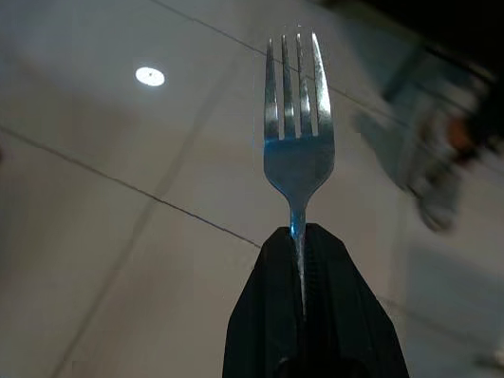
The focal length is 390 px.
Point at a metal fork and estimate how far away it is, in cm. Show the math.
Location: (297, 160)
Edges: (266, 175), (328, 175)
Apparent span = 328 - 266 = 62 px
True span ≈ 2.0 cm
Distance = focal length * true span / apparent span = 390 * 2.0 / 62 = 12.6 cm
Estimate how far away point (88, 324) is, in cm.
72.2
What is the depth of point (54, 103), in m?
0.897
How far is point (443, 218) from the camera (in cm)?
98.0
